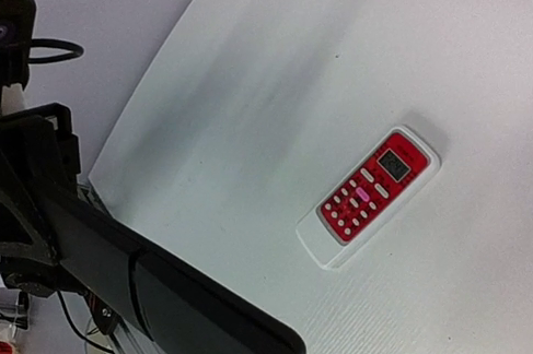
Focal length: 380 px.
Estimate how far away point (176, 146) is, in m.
0.490
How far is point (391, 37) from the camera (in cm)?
33.4
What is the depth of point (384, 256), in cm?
29.2
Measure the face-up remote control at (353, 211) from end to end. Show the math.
Actual size ≈ 13.2 cm
Endpoints: (311, 254), (423, 142)
Size in the image = √((423 − 311)² + (254 − 142)²) = 158 px
